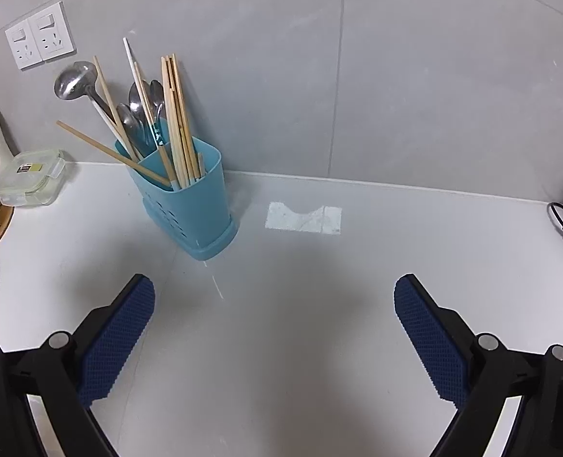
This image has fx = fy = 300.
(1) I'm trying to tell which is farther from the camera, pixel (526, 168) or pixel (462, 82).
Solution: pixel (526, 168)
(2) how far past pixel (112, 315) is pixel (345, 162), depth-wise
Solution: around 348 mm
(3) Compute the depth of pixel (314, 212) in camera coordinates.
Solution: around 428 mm
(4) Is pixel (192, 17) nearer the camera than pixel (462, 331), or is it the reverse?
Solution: pixel (462, 331)
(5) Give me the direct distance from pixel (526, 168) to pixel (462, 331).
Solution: around 474 mm
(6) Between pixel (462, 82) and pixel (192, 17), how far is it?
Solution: around 339 mm
